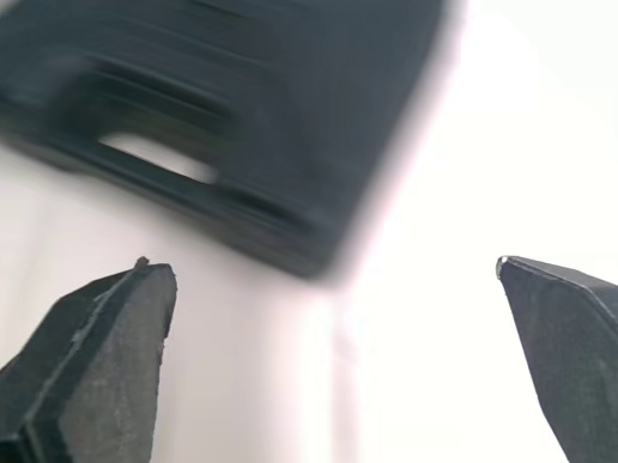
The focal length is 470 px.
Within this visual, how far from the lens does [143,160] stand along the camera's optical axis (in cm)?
22.4

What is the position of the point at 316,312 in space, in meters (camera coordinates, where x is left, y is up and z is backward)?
(-0.003, -0.039, -0.224)

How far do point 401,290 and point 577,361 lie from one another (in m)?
0.16

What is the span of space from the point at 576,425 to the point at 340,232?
0.14m

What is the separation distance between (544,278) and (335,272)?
0.502 ft

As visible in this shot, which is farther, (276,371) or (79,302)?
(276,371)

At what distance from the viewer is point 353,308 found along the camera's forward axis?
0.23 meters

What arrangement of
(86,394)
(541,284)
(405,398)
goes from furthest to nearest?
(405,398), (541,284), (86,394)

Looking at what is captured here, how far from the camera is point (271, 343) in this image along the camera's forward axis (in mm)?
216

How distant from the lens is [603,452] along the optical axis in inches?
2.66

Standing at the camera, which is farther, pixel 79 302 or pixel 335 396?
pixel 335 396

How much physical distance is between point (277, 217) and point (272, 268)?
0.03 meters

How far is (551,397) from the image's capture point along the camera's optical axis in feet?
0.27

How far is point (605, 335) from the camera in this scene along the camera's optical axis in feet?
0.22

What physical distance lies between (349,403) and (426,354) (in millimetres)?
42

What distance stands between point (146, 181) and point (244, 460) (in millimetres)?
130

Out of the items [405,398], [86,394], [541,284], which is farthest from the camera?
[405,398]

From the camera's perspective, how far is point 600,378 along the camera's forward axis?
68 mm

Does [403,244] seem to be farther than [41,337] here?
Yes

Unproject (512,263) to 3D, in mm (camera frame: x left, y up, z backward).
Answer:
(-41, -7, -95)

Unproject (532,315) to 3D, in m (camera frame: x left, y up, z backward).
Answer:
(-0.041, -0.016, -0.087)

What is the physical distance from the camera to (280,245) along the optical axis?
21.6cm

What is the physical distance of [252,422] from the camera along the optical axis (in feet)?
0.65
